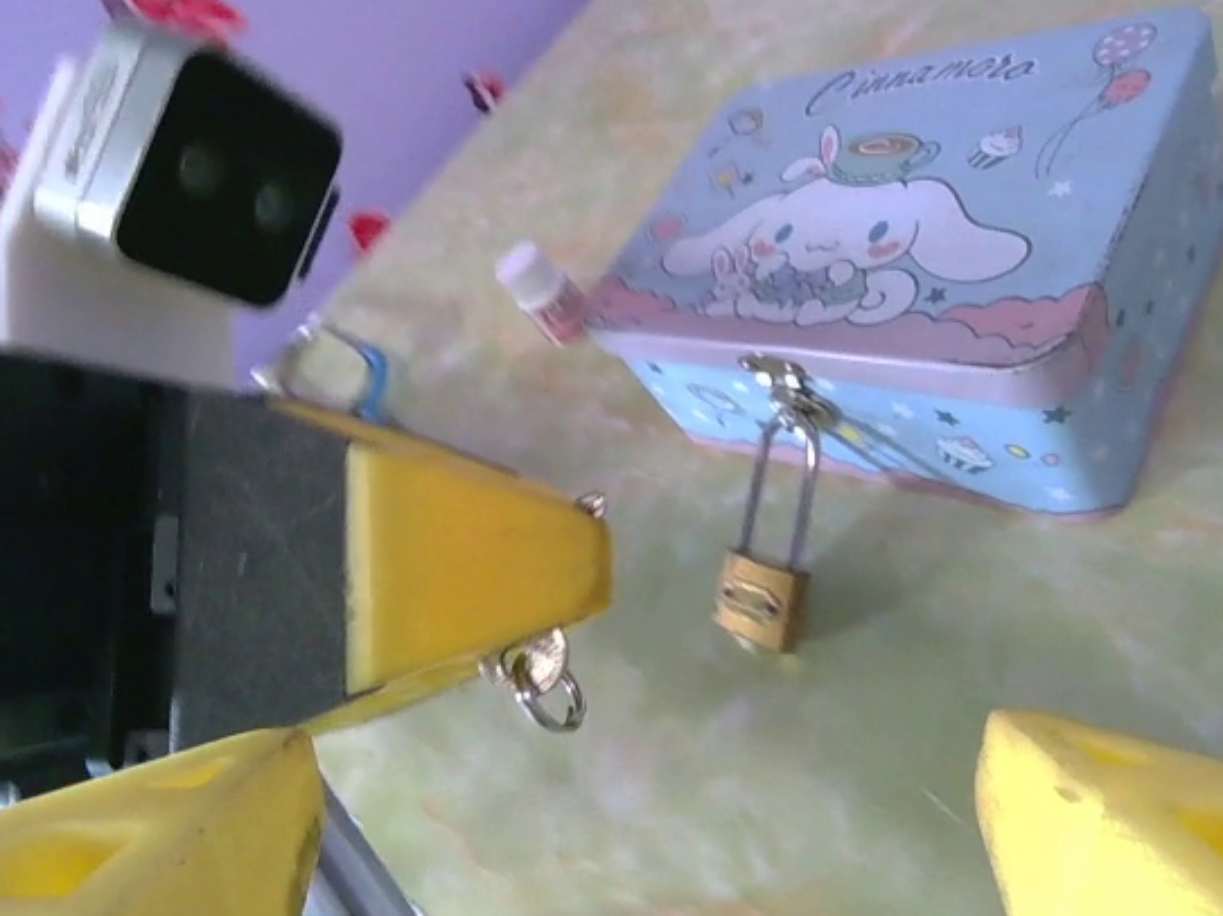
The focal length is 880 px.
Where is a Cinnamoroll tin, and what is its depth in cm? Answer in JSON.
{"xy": [919, 305], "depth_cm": 23.1}
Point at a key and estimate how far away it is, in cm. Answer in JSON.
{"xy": [540, 671], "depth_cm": 14.4}
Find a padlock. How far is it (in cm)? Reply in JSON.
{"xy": [763, 594], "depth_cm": 27.2}
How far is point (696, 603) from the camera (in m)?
0.309
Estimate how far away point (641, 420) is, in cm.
38.5
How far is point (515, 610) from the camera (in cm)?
12.8
